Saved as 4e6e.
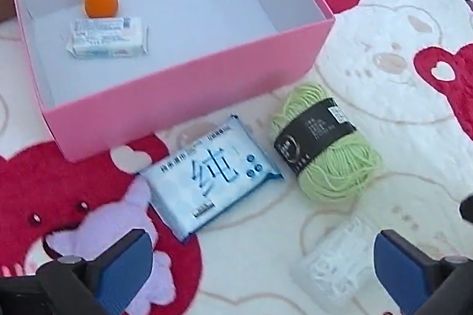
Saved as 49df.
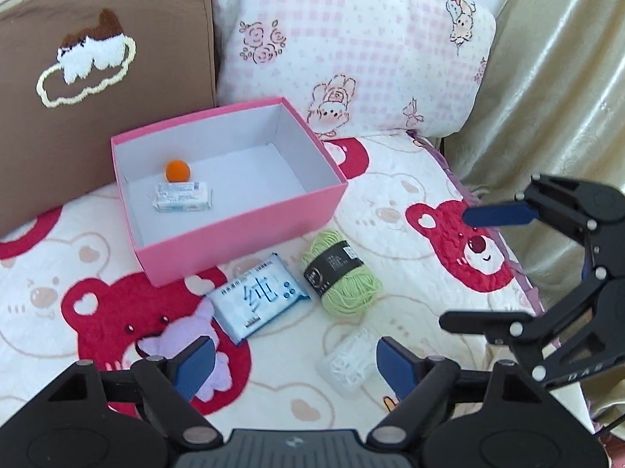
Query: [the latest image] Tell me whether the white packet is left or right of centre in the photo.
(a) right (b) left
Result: b
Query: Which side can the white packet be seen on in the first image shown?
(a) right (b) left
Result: b
